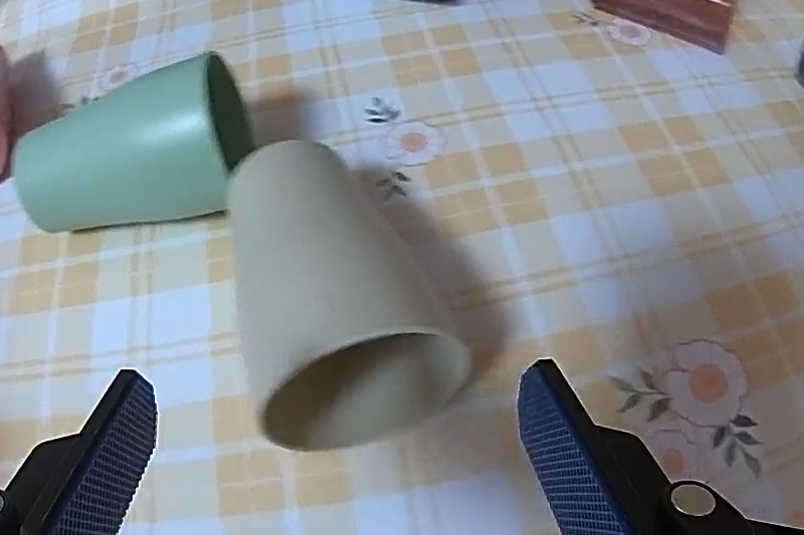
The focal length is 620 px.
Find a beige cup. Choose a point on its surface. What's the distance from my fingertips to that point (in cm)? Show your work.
Where the fingertips would meet: at (336, 397), depth ~ 12.9 cm
Beige cup: at (378, 313), depth ~ 17.5 cm
Ahead = object depth - fingertip depth = 17.5 - 12.9 = 4.6 cm
Right of the fingertips ~ 1.2 cm
Down from the fingertips ~ -1.2 cm
Total distance = sqrt(ahead**2 + right**2 + down**2) = sqrt(4.6**2 + 1.2**2 + (-1.2)**2) = 4.9 cm
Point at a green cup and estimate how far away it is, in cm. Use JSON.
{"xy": [154, 151], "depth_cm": 24.9}
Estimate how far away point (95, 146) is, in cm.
25.5
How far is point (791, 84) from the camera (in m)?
0.301
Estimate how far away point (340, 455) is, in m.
0.220
